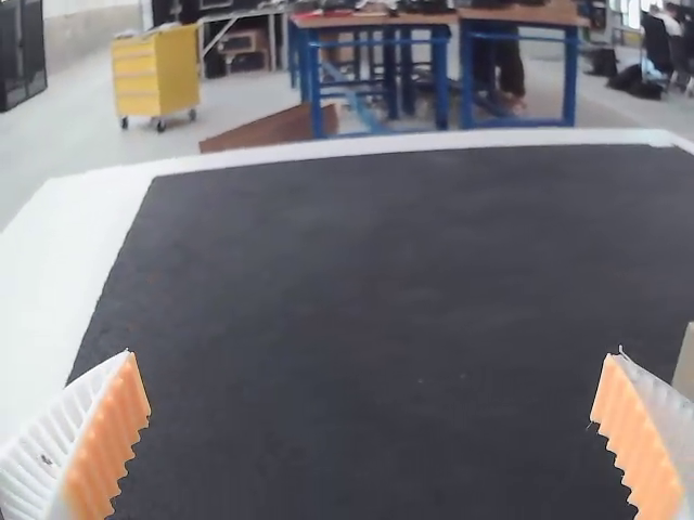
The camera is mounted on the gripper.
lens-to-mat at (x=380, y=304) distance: 53.7 centimeters
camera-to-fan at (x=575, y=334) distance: no fan visible
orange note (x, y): no orange note in view
